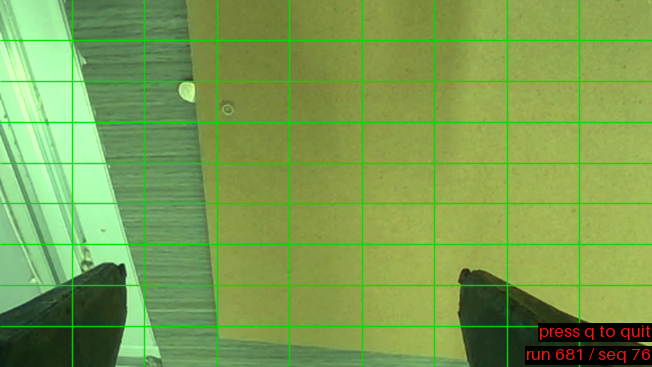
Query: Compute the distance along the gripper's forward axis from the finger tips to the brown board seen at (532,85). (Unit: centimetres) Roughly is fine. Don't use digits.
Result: Seven centimetres.
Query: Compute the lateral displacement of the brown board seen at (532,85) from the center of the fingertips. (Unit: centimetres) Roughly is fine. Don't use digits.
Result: Eight centimetres right.
